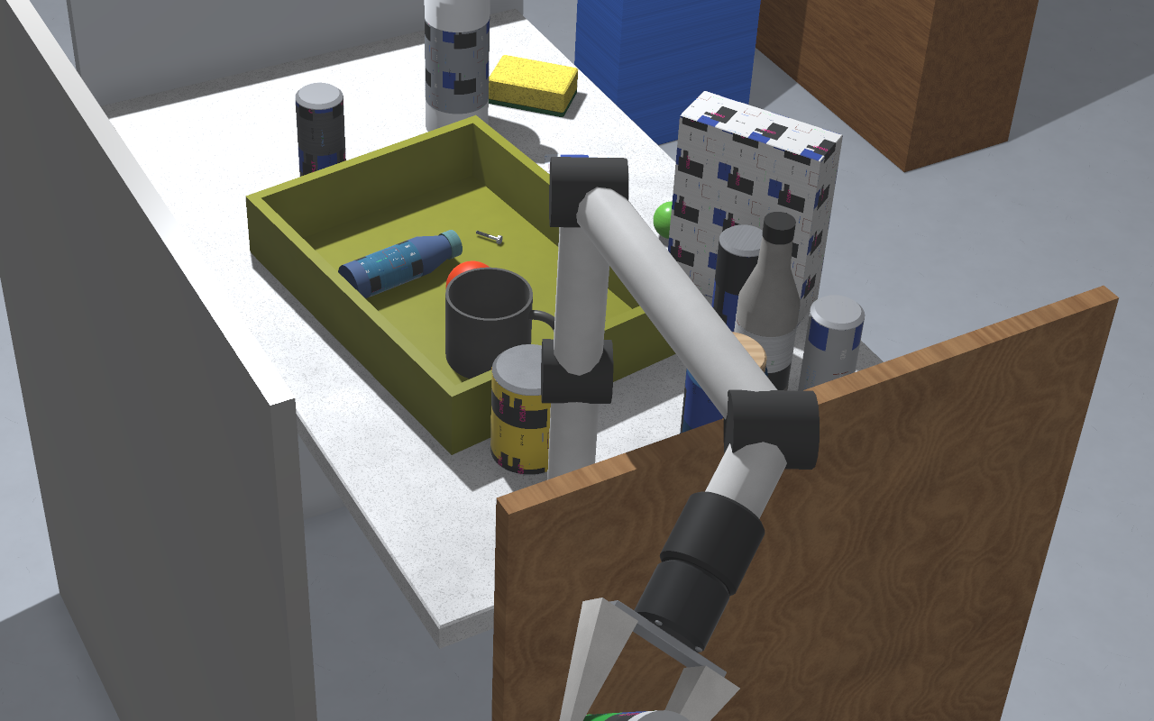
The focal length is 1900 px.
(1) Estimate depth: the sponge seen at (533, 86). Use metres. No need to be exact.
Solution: about 2.3 metres
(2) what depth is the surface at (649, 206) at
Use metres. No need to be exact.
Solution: about 2.2 metres
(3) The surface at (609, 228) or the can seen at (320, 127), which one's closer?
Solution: the surface at (609, 228)
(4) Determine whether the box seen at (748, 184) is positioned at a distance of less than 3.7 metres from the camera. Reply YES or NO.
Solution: YES
